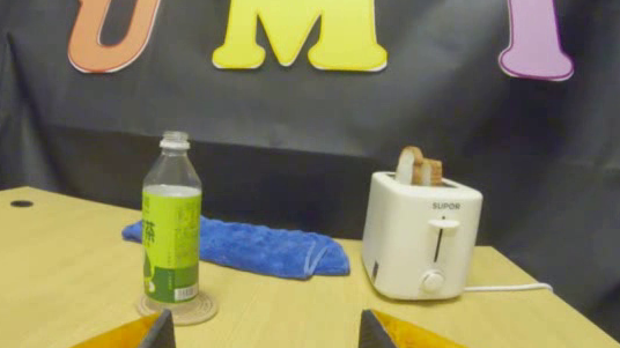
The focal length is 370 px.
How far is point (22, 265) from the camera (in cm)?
42.1
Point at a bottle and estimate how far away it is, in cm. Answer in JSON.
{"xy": [169, 187], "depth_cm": 35.5}
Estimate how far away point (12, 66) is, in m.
0.980
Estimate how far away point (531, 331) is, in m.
0.309
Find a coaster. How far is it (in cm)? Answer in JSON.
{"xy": [194, 311], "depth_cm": 38.0}
